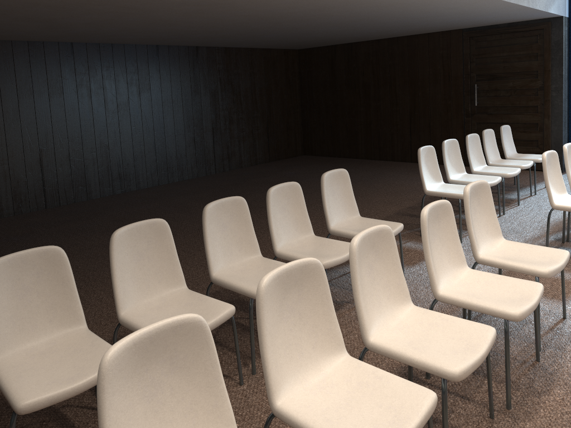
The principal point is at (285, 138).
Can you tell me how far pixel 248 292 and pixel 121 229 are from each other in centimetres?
78

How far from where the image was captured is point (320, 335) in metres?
1.99

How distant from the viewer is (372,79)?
32.7 feet

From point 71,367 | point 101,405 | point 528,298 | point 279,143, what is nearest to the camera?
point 101,405

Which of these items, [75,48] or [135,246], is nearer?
[135,246]

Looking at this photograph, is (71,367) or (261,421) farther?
(261,421)

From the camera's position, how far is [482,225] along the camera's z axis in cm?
328

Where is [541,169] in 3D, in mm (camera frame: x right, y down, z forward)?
(4191, 501, 8011)

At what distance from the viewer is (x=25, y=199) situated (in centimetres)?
704

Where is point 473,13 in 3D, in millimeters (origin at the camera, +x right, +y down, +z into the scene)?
(2575, -1710, 6687)

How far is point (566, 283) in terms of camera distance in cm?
370

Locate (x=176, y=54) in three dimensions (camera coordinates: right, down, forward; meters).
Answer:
(-1.97, -1.52, 8.84)

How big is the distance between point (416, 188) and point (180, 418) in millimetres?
6175

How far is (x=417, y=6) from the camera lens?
5.76m

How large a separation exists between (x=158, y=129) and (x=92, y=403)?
637 cm

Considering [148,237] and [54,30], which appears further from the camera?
[54,30]

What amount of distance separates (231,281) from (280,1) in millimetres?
3065

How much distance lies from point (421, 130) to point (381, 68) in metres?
1.50

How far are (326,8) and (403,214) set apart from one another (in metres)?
2.59

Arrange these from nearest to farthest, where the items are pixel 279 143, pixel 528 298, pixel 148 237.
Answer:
pixel 528 298 → pixel 148 237 → pixel 279 143

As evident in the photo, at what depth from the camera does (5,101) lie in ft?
22.4

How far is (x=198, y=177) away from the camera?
9.24 m

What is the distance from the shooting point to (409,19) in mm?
6967
